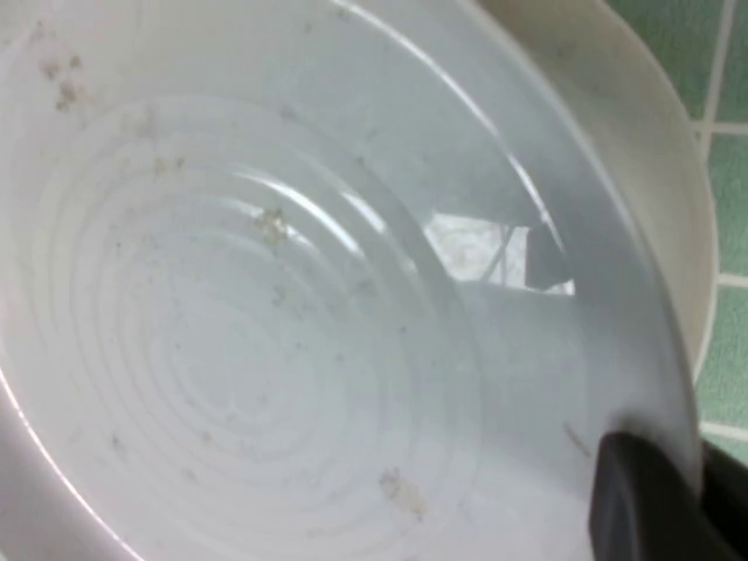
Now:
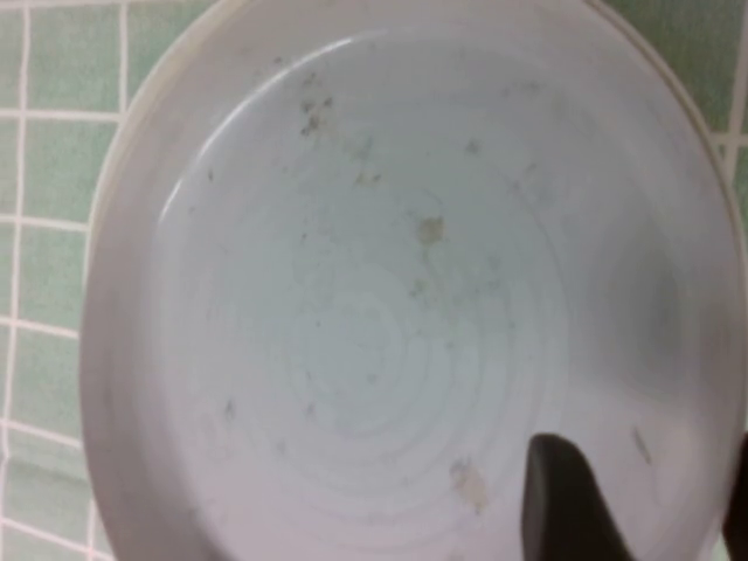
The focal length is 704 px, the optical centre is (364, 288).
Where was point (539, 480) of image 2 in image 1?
on the gripper
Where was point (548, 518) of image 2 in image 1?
on the gripper
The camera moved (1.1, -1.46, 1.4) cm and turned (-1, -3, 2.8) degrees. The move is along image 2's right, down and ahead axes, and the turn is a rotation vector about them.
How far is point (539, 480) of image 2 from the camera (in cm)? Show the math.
In image 1: it moves with the camera, so can't triangulate
Depth by eye: about 9.7 cm
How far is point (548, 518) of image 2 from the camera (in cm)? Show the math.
In image 1: it moves with the camera, so can't triangulate
Depth by eye: about 8.7 cm
